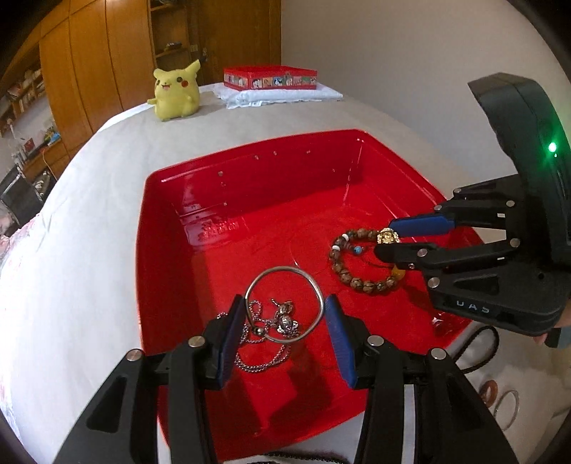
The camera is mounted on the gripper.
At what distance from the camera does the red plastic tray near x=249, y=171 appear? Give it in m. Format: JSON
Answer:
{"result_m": 0.221}
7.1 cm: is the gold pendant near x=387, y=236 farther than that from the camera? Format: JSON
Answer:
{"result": true}
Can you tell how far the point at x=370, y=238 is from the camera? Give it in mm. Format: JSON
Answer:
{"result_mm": 206}
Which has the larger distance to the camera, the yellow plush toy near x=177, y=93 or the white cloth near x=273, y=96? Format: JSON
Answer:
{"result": "white cloth"}
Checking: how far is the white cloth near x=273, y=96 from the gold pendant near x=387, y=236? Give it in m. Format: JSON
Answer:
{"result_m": 0.510}
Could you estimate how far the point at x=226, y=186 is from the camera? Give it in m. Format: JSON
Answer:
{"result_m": 0.222}
